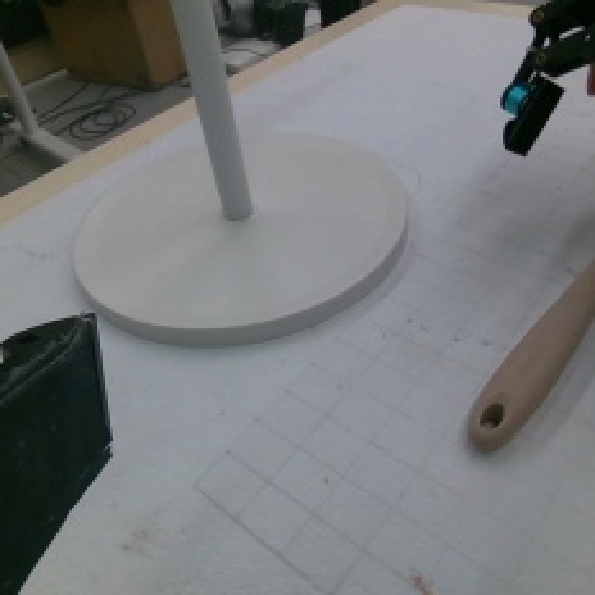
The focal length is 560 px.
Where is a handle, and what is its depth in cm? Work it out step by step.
Location: (516, 388)
Opposite edges: (526, 334), (565, 364)
Size in the image = sqrt((565 - 526)**2 + (364 - 334)**2) = 49 px
True size ~ 2.1 cm
Depth = focal length * true size / size in the image = 560 * 2.1 / 49 = 24.0 cm
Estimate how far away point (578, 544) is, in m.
0.201
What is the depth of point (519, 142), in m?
0.314
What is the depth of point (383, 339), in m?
0.281
